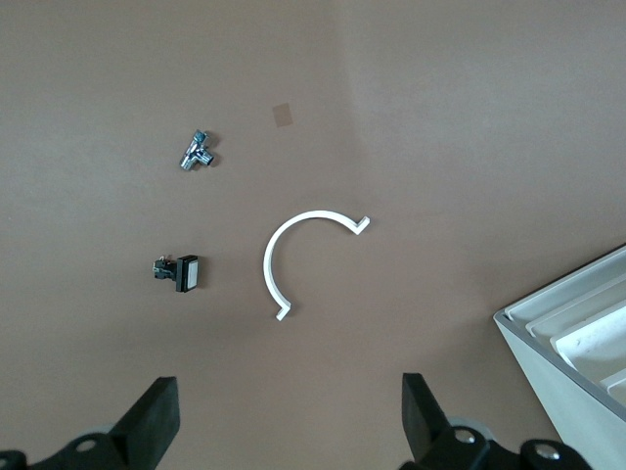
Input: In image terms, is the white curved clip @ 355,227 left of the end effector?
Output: No
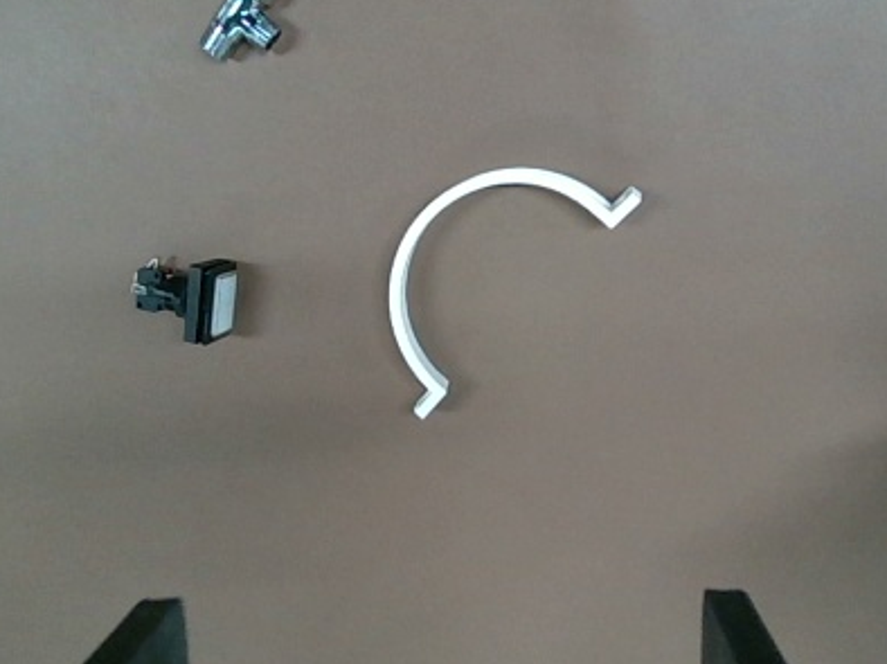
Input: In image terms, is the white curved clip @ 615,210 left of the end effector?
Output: No
